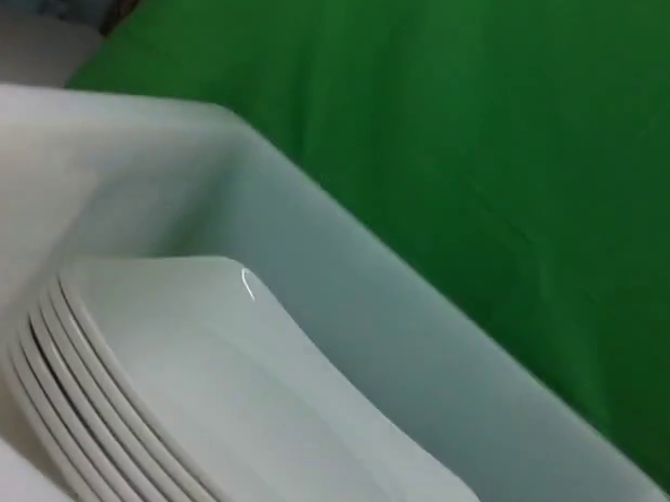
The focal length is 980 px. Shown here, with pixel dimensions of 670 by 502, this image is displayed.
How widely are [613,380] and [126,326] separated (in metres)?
0.359

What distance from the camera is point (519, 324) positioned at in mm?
656

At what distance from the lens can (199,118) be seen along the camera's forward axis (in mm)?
553

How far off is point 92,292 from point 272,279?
0.211 m

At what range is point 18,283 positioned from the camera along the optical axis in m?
0.428

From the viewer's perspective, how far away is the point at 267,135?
2.146ft

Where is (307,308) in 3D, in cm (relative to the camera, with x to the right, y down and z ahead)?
(-1.7, 3.7, 63.2)

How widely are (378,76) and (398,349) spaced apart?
0.588ft

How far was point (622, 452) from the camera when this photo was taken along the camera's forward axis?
0.671 meters

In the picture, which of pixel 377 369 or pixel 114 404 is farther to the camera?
pixel 377 369

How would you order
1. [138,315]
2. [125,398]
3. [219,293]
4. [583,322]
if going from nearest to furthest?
1. [125,398]
2. [138,315]
3. [219,293]
4. [583,322]

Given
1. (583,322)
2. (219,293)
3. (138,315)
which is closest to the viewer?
(138,315)

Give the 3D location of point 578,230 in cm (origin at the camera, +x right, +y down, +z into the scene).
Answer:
(16.1, -1.3, 63.7)

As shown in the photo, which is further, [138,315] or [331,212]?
[331,212]

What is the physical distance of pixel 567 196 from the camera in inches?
24.92

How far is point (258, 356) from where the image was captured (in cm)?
54.5

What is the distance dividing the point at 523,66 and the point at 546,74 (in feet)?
0.050

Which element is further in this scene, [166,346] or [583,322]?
[583,322]

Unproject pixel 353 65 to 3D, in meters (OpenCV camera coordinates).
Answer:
(0.012, -0.121, 0.639)

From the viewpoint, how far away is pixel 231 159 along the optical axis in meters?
0.619

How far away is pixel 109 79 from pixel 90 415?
12.44 inches

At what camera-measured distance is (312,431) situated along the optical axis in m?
0.530

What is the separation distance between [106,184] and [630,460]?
0.420 meters
